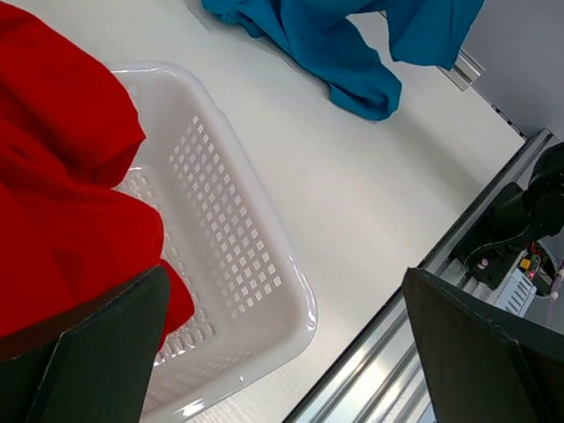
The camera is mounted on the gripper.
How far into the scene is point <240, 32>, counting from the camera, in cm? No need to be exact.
That's 57 centimetres.
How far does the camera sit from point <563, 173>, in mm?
Estimated at 442 millimetres.
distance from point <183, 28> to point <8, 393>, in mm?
That's roughly 546 millimetres.
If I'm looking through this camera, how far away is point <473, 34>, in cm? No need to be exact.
73 centimetres, roughly.
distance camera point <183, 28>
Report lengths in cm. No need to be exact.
54 centimetres.
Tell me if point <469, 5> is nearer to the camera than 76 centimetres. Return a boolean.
True
